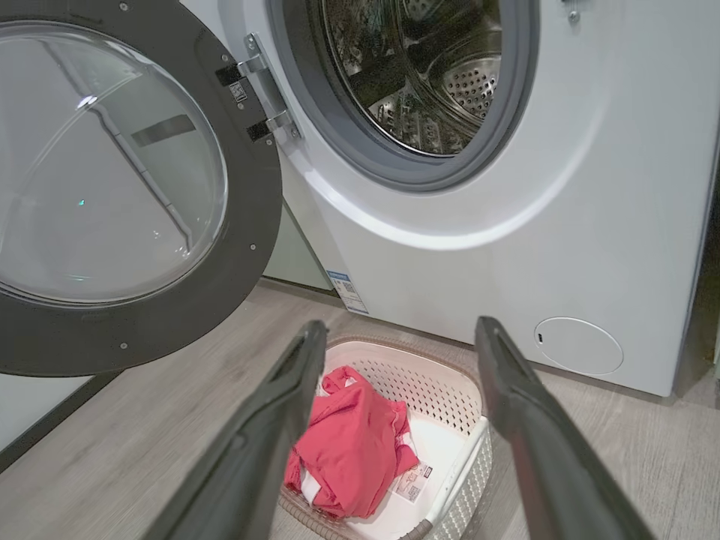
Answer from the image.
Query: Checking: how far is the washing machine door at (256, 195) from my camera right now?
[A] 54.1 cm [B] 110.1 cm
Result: A
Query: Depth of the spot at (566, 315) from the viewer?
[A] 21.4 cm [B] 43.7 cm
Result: B
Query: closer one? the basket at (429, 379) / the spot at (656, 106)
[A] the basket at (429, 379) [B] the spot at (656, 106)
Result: B
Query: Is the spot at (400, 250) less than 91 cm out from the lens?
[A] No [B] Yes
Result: B
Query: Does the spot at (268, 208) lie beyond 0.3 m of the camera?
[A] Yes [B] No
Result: A
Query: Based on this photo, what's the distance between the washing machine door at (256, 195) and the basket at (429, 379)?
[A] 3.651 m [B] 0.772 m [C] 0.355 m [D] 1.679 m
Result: C
